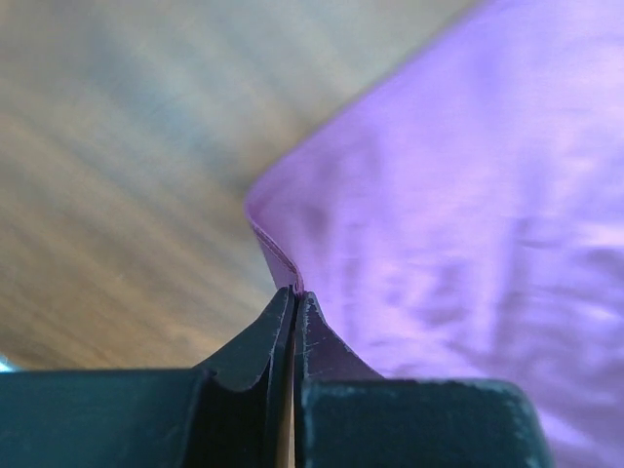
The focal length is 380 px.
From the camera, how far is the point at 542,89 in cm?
16.8

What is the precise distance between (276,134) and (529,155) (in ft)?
0.39

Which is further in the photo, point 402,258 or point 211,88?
point 402,258

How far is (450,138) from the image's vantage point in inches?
6.80

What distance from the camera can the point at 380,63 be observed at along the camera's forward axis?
163 mm

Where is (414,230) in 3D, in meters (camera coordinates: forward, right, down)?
(0.188, 0.048, -0.003)

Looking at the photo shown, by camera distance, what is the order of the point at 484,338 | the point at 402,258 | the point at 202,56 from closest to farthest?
1. the point at 202,56
2. the point at 402,258
3. the point at 484,338

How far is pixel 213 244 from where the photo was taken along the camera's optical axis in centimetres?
19.1

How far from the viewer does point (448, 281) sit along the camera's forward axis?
0.654ft

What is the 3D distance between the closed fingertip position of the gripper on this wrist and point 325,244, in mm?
47

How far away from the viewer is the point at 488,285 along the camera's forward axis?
7.92 inches

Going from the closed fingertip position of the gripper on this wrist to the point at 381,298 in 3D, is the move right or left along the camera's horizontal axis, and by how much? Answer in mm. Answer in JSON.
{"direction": "right", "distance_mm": 42}

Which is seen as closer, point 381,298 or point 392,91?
point 392,91

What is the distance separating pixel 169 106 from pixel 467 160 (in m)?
0.14

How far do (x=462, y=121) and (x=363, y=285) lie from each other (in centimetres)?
9.2

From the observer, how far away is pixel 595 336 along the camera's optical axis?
21.9 cm

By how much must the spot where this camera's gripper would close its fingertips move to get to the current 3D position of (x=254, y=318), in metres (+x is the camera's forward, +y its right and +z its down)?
(0.059, -0.026, 0.020)

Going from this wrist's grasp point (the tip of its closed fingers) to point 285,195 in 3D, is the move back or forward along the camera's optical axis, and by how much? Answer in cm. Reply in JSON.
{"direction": "forward", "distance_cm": 3.1}

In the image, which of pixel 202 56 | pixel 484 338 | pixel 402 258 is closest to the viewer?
pixel 202 56

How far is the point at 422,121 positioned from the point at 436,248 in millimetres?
63

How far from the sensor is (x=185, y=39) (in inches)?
6.16

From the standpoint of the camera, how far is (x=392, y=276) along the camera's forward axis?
197 mm

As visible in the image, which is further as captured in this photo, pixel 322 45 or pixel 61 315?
pixel 61 315

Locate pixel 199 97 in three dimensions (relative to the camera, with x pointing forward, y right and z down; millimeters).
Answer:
(165, -52, -61)

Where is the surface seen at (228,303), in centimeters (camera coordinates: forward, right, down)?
(20.4, -4.8, 3.6)

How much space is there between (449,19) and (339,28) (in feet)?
0.15

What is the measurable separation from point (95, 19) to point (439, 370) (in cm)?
24.2
